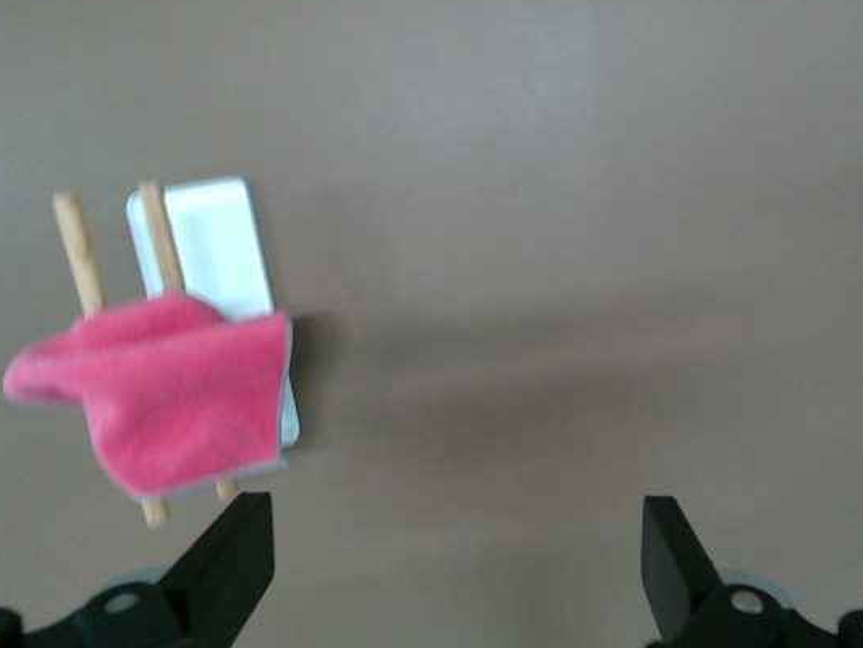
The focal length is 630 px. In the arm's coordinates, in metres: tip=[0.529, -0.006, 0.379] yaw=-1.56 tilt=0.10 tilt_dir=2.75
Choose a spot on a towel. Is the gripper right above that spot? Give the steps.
Towel: at (178, 385)
Going straight down, the gripper lands at: (506, 264)
Error right in the picture ≈ -0.228 m
Error up in the picture ≈ -0.064 m
Picture right, in the arm's axes = (cos(yaw), sin(yaw)) = (cos(-1.56), sin(-1.56)) = (0.011, -1.000)
Picture up, in the arm's axes = (-sin(yaw), cos(yaw)) = (1.000, 0.011)
Move = error right × picture right + error up × picture up = -0.228 × (0.011, -1.000) + (-0.064) × (1.000, 0.011) = (-0.067, 0.227) m
Target = tip + move = (0.529, -0.006) + (-0.067, 0.227) = (0.462, 0.221) m
Distance to move = √((-0.067)² + 0.227²) = 0.237 m
Lined up (within 0.02 m)? 0.237 ≥ 0.02, so no
